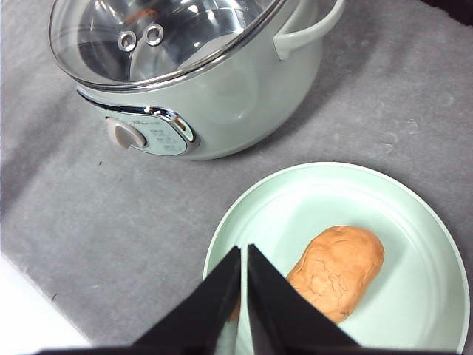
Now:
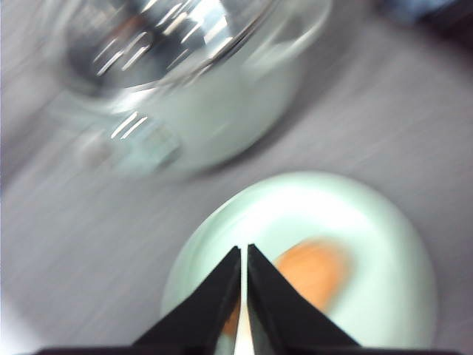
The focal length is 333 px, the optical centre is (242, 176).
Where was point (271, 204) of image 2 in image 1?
[293, 193]
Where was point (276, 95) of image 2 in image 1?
[297, 79]
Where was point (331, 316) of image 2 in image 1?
[357, 308]
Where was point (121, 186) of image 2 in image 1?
[142, 176]
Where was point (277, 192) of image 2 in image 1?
[300, 181]
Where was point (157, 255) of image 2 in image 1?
[178, 244]
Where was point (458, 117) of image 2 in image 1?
out of view
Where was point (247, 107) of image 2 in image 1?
[268, 93]
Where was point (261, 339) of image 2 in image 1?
on the gripper
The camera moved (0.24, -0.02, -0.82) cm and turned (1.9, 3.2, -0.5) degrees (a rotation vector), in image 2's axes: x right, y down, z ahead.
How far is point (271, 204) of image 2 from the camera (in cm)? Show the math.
Same point in image 1: (293, 193)
Lens distortion: small
Without the rotation = (293, 193) rotated by (-1.9, -3.2, 0.5) degrees = (274, 204)
Shift in x = 274 − 271 = 3 px, too small to triangulate
Estimated depth ≈ 32.4 cm
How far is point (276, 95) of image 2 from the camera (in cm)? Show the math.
Same point in image 1: (297, 79)
Lens distortion: small
Without the rotation = (297, 79) rotated by (-1.9, -3.2, 0.5) degrees = (278, 92)
Shift in y = 92 − 95 = -3 px, too small to triangulate
Estimated depth ≈ 34.3 cm
